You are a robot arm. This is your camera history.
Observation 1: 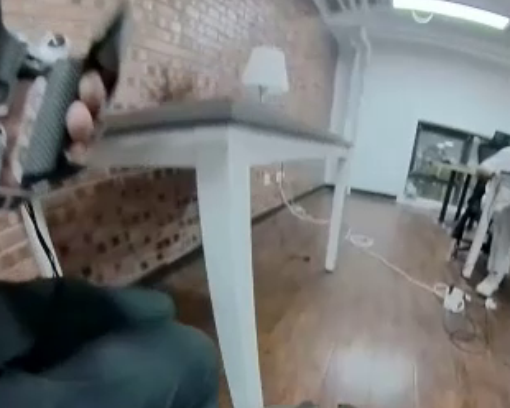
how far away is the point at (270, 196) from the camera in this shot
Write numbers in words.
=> Two hundred fifty-five centimetres
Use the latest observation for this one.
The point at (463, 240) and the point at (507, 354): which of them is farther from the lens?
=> The point at (463, 240)
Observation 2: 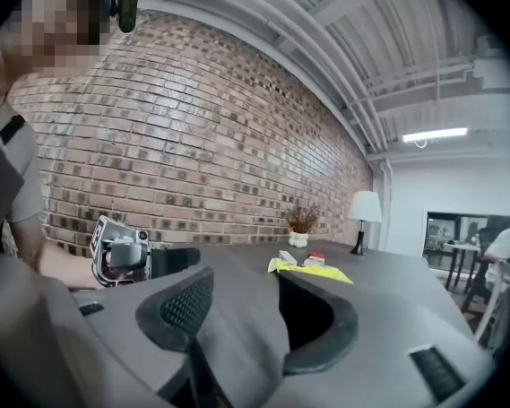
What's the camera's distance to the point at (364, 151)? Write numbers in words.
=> Two hundred forty-four centimetres
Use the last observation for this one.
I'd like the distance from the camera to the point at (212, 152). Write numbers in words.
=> Sixty-eight centimetres
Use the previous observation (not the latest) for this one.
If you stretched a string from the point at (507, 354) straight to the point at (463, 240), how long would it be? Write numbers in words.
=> One hundred forty-eight centimetres
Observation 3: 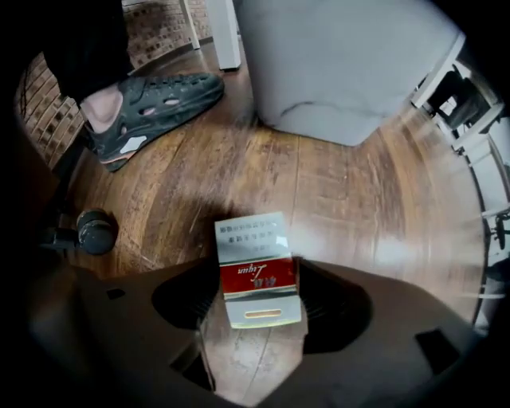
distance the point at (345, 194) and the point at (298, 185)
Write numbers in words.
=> Five centimetres
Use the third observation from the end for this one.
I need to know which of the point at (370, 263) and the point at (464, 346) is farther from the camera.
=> The point at (370, 263)
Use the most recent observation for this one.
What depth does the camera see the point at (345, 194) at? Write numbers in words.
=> Eleven centimetres
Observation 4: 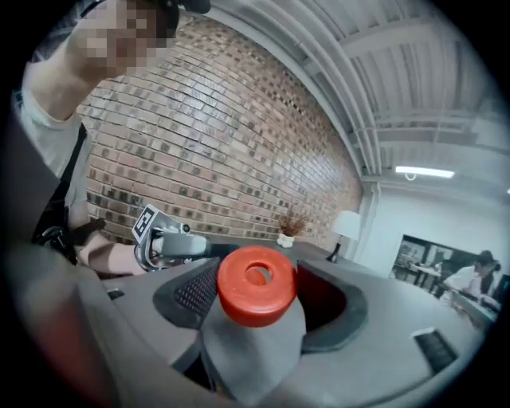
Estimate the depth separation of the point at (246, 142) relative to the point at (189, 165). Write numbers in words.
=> Fifteen centimetres
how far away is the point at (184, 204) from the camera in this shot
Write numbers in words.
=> Sixty-one centimetres
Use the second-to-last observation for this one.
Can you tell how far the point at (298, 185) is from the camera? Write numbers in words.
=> Eleven centimetres
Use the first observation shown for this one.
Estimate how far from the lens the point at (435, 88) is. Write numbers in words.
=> Three hundred eleven centimetres
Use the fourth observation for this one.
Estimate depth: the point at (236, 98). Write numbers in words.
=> Sixty-five centimetres
